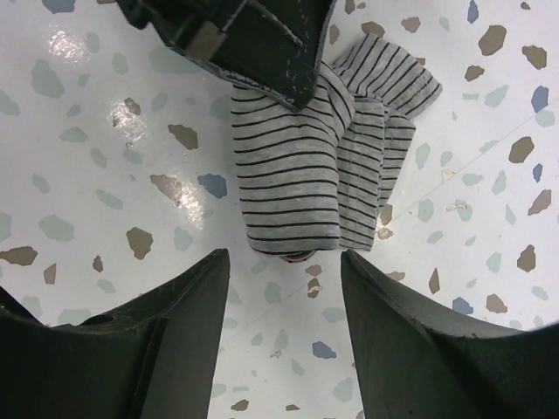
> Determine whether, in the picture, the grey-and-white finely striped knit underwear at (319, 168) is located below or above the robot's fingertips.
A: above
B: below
A
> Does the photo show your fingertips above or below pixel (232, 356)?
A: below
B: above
B
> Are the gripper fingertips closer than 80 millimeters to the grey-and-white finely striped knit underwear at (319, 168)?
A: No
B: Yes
B
